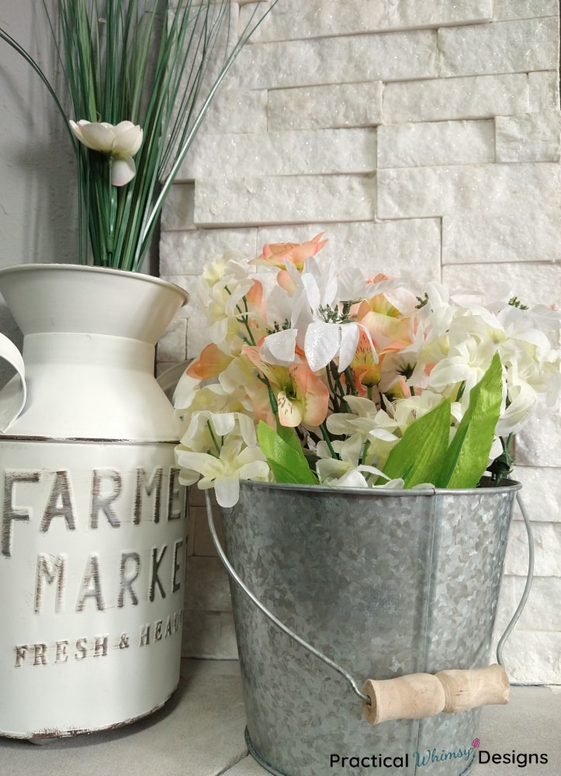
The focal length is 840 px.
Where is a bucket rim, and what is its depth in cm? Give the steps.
Location: (386, 491)
Edges: (240, 486), (519, 489)
Apparent size = sqrt((519 - 240)^2 + (489 - 486)^2) = 279 px
Actual size: about 16.8 cm
Distance from the camera = focal length * actual size / apparent size = 840 * 16.8 / 279 = 50.6 cm
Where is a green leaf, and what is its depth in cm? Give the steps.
Location: (474, 432)
Edges: (455, 486), (497, 353)
Apparent size = sqrt((497 - 455)^2 + (486 - 353)^2) = 139 px
Actual size: about 8.5 cm
Distance from the camera = focal length * actual size / apparent size = 840 * 8.5 / 139 = 51.4 cm
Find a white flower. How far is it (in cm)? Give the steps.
Location: (221, 454)
Edges: (193, 415), (239, 494)
Apparent size = sqrt((239 - 193)^2 + (494 - 415)^2) = 91 px
Actual size: about 6.0 cm
Distance from the camera = focal length * actual size / apparent size = 840 * 6.0 / 91 = 55.4 cm
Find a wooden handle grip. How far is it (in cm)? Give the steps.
Location: (434, 693)
Edges: (362, 704), (508, 682)
Apparent size = sqrt((508 - 362)^2 + (704 - 682)^2) = 148 px
Actual size: about 8.6 cm
Distance from the camera = focal length * actual size / apparent size = 840 * 8.6 / 148 = 48.8 cm
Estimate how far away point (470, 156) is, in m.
0.724
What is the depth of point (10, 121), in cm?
76.4
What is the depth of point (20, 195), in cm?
76.1
